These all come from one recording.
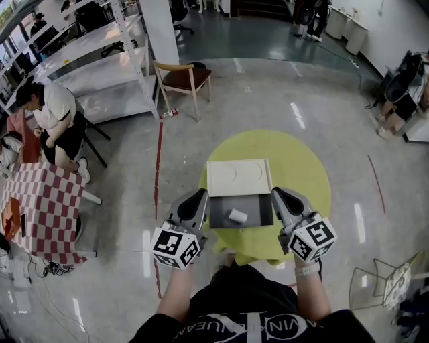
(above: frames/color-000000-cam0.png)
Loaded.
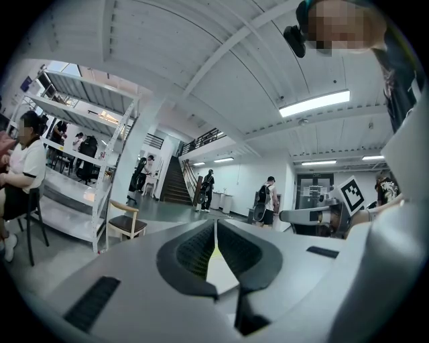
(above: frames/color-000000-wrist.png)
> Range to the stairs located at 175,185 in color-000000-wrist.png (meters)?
about 3.98 meters
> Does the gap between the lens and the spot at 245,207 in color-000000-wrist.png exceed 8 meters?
no
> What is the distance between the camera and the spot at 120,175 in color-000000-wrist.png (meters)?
about 1.13 meters
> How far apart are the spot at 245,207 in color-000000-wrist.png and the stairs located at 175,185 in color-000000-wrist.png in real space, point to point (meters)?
about 2.83 meters
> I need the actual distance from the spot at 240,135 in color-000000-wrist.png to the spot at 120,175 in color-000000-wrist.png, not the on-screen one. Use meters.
about 2.87 meters
